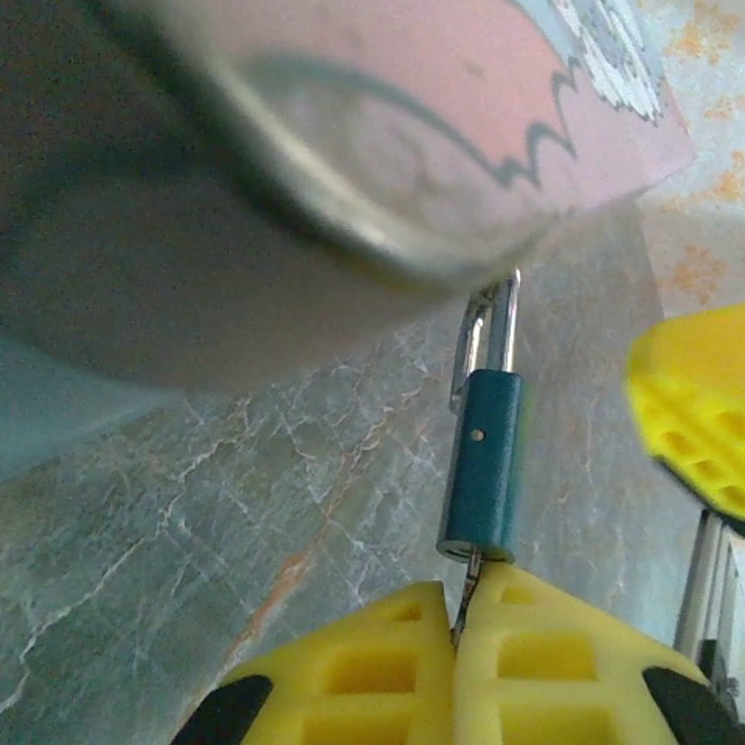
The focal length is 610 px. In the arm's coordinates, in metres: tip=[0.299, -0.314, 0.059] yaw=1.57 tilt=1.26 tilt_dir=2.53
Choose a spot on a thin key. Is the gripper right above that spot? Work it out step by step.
Thin key: at (469, 576)
Going straight down, the gripper lands at: (239, 612)
Error right in the image ≈ -0.005 m, after correcting for the viewing angle (in raw pixels, the point is right of the landing spot)
Error up in the image ≈ 0.003 m
Image right, in the arm's axes = (cos(yaw), sin(yaw)) = (cos(1.57), sin(1.57)) = (0.001, 1.000)
Image up, in the arm's axes = (-sin(yaw), cos(yaw)) = (-1.000, 0.001)
Move = error right * image right + error up * image up = -0.005 * (0.001, 1.000) + 0.003 * (-1.000, 0.001) = (-0.003, -0.005) m
Target = tip + move = (0.299, -0.314) + (-0.003, -0.005) = (0.296, -0.319) m
Length of the move = sqrt((-0.003)^2 + (-0.005)^2) = 0.006 m
Lined up (within 0.02 m)? 0.006 < 0.02, so yes
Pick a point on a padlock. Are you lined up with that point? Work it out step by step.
Padlock: at (480, 458)
Going straight down, the gripper lands at: (239, 612)
Error right in the image ≈ -0.015 m, after correcting for the viewing angle (in raw pixels, the point is right of the landing spot)
Error up in the image ≈ 0.017 m
Image right, in the arm's axes = (cos(yaw), sin(yaw)) = (cos(1.57), sin(1.57)) = (0.001, 1.000)
Image up, in the arm's axes = (-sin(yaw), cos(yaw)) = (-1.000, 0.001)
Move = error right * image right + error up * image up = -0.015 * (0.001, 1.000) + 0.017 * (-1.000, 0.001) = (-0.017, -0.015) m
Target = tip + move = (0.299, -0.314) + (-0.017, -0.015) = (0.282, -0.329) m
Length of the move = sqrt((-0.017)^2 + (-0.015)^2) = 0.023 m
Lined up (within 0.02 m)? 0.023 >= 0.02, so no
